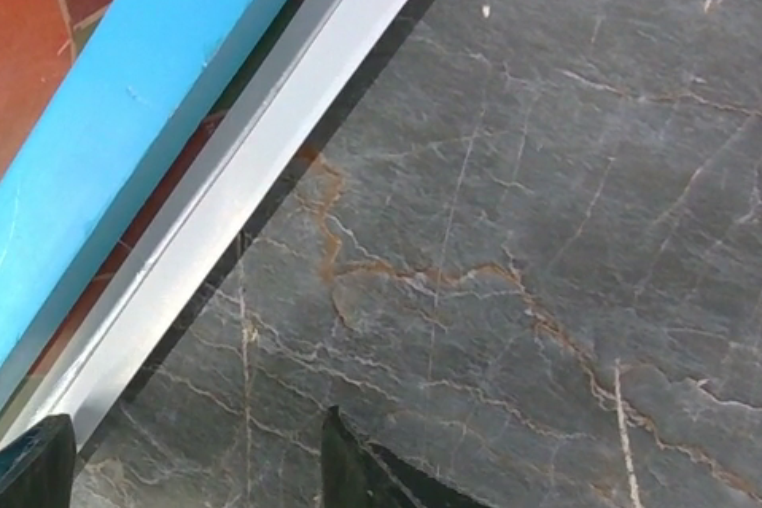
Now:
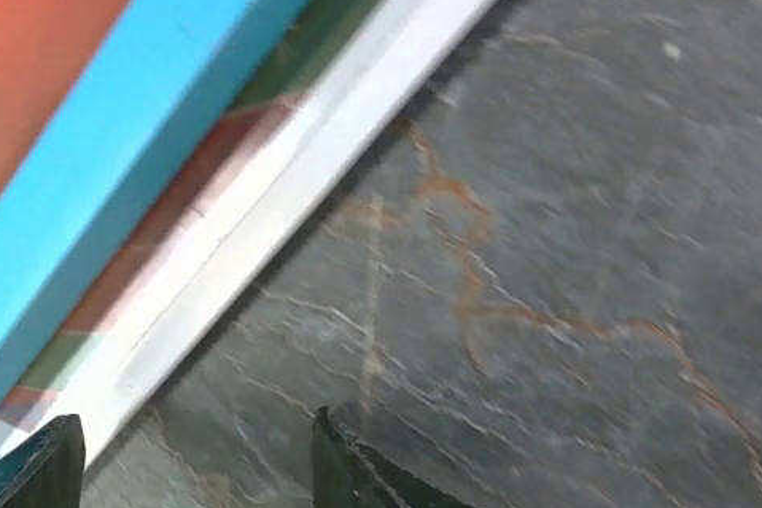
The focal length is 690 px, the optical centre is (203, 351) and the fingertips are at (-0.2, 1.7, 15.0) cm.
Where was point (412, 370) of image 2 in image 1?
[286, 334]
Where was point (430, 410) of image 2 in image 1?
[308, 370]
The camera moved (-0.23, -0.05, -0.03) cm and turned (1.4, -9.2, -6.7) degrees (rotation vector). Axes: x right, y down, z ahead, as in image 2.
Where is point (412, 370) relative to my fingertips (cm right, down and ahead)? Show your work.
In image 1: (286, 334)
Lens distortion: small
Corrected for the turn = (286, 334) rotated by (-1.4, 9.2, 6.7) degrees = (402, 367)
Disparity in x = 402 - 412 = -10 px
Pixels from centre = 402 - 203 = 199 px
Depth = (focal length × move right - pixels from centre × move ahead) / disparity = (690 × (-0.23) - 199 × (-0.03)) / (-10) = (-158.7 - (-5.97)) / (-10) = -152.73 / (-10) = 15.3 cm
Right of the camera = (x - centre x) × depth / focal length = (412 - 203) × 15.3 / 690 = 4.6 cm
Down from the camera = (y - centre y) × depth / focal length = (370 - 351) × 15.3 / 690 = 0.4 cm
Offset = (right, down, depth) - fingertips = (4.6, 0.4, 15.3) - (-0.2, 1.7, 15.0) = (4.8, -1.3, 0.3) cm
Between the fingers? maybe
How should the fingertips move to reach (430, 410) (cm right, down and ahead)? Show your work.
In image 1: (308, 370)
Lens distortion: small
Corrected for the turn = (308, 370) rotated by (-1.4, 9.2, 6.7) degrees = (421, 407)
Disparity in x = 421 - 430 = -9 px, too small to triangulate
Depth ≈ 14.6 cm
Right of the camera = (x - centre x) × depth / focal length = (430 - 203) × 14.6 / 690 = 4.8 cm
Down from the camera = (y - centre y) × depth / focal length = (410 - 351) × 14.6 / 690 = 1.2 cm
Offset = (right, down, depth) - fingertips = (4.8, 1.2, 14.6) - (-0.2, 1.7, 15.0) = (5.0, -0.5, -0.4) cm
Between the fingers? maybe
